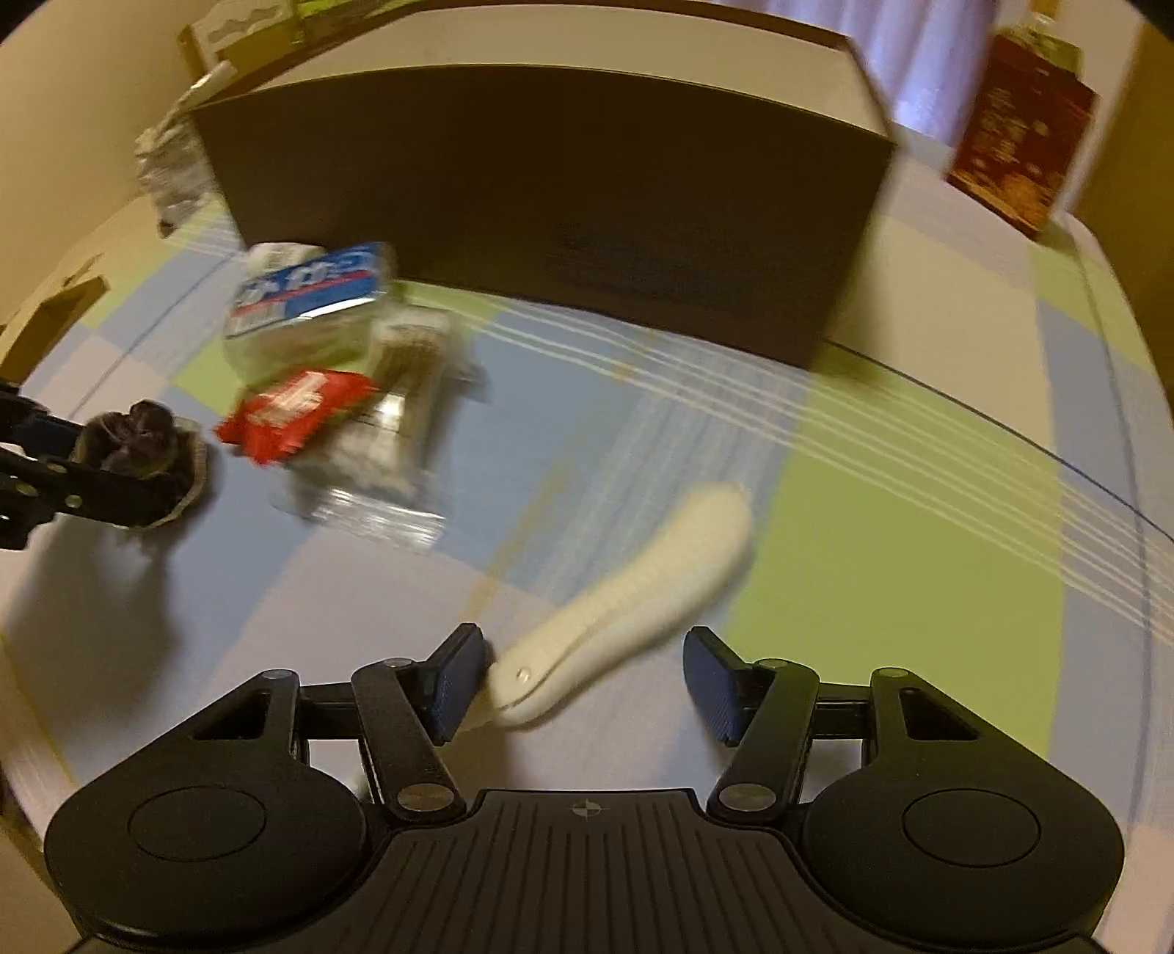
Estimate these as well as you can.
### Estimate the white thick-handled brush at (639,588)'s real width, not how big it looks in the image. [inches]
Approx. 0.9 inches.

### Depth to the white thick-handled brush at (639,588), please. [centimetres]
Approx. 14.6 centimetres.

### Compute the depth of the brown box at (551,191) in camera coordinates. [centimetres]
Approx. 19.2 centimetres.

